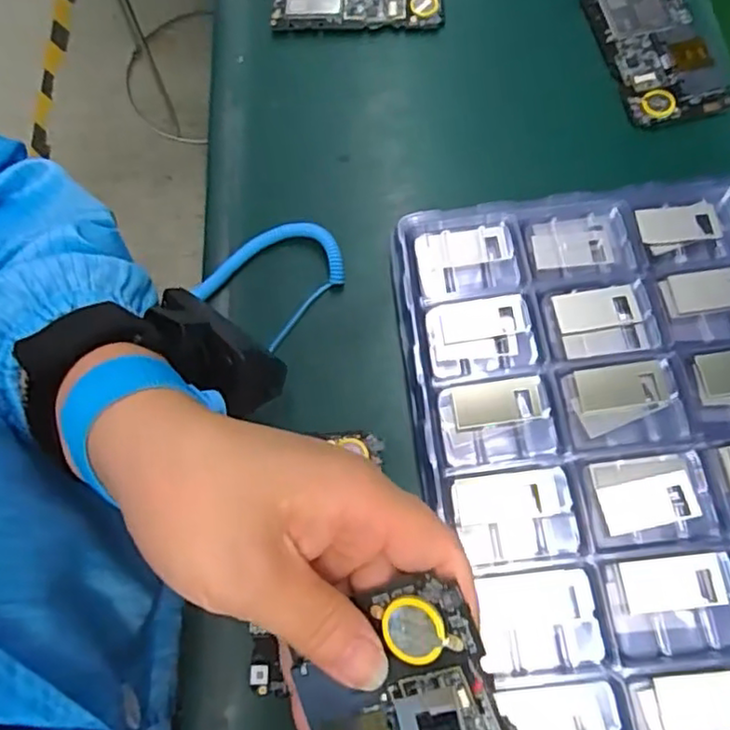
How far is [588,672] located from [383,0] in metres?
0.447

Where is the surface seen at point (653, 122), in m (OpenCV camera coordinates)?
(0.190, -0.160, 0.412)

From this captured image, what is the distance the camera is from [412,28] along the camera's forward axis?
455 millimetres

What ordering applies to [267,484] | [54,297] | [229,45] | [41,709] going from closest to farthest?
1. [267,484]
2. [41,709]
3. [54,297]
4. [229,45]

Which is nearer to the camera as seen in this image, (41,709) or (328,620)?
(328,620)

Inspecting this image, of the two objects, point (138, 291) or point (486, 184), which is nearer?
point (138, 291)

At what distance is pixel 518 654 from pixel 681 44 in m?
0.397

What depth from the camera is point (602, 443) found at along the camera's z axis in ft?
1.056

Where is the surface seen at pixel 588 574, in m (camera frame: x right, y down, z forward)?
(0.104, 0.097, 0.305)

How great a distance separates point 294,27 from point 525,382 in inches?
12.52

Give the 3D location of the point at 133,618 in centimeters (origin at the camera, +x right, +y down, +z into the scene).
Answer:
(-10.7, 11.7, 30.4)

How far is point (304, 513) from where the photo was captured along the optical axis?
19.6 centimetres

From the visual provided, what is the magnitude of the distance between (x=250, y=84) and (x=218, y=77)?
2.4cm

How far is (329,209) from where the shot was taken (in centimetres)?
40.8

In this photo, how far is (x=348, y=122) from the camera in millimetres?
434

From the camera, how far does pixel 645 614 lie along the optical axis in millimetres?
299

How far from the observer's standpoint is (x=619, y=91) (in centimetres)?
42.2

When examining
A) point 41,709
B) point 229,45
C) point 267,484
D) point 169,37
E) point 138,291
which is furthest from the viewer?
point 169,37

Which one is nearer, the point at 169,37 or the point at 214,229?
the point at 214,229

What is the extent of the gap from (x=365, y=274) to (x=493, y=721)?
0.846 feet

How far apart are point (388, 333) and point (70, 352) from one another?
199 mm

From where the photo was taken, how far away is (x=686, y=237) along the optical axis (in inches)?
13.94

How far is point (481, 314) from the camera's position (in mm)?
349
